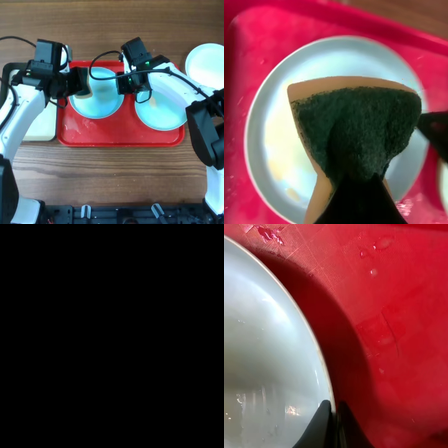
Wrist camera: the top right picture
Which is more close to camera, point x=242, y=44 or the green-faced sponge at x=362, y=125? green-faced sponge at x=362, y=125
Ranking point x=422, y=153 and point x=358, y=173 by distance from the camera, which comes out farther? point x=422, y=153
Less than 23 centimetres between the lens and point x=242, y=60? Return a boolean. True
What distance is point x=421, y=63 from the camera at? (Unit: cm) Number only. 23.6
Camera distance of point x=443, y=183? (Unit: cm) Number only. 24.9
the depth at point x=381, y=167? (Unit: cm) Number only. 8.7
Tell me how far it is between point x=422, y=153 and the green-faced sponge at x=362, y=125. (Unit: cm) Number only. 17.8
